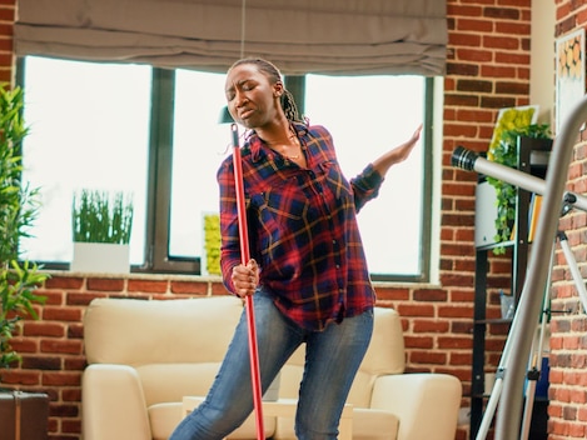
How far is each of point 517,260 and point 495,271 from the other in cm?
77

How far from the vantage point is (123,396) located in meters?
4.40

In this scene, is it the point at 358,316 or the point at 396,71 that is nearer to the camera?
the point at 358,316

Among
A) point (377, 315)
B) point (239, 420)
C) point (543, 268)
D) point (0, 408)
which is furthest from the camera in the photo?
point (377, 315)

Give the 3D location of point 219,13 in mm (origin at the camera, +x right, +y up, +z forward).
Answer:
(-356, 1000, 5523)

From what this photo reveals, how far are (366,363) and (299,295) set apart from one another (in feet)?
8.47

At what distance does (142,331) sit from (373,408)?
1.07 metres

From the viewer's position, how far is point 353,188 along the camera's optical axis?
2838 millimetres

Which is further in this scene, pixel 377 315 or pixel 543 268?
pixel 377 315

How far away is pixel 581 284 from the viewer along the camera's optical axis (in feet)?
13.7

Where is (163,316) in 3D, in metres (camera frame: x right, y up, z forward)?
(-0.57, -0.43, 5.03)

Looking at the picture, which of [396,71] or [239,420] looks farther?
[396,71]

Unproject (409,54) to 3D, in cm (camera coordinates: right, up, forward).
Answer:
(58, 82, 564)

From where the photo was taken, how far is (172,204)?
5.61 metres

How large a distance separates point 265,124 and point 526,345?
1767 mm

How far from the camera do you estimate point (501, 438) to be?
107 centimetres

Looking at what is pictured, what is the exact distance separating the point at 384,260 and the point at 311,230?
3.14 metres

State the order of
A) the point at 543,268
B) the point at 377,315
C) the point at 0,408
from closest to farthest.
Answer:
the point at 543,268 → the point at 0,408 → the point at 377,315

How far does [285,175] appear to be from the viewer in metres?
2.72

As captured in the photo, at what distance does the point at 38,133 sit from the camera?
5.55 metres

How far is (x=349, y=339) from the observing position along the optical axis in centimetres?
265

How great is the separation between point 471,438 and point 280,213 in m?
2.94

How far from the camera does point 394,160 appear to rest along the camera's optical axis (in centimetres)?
281
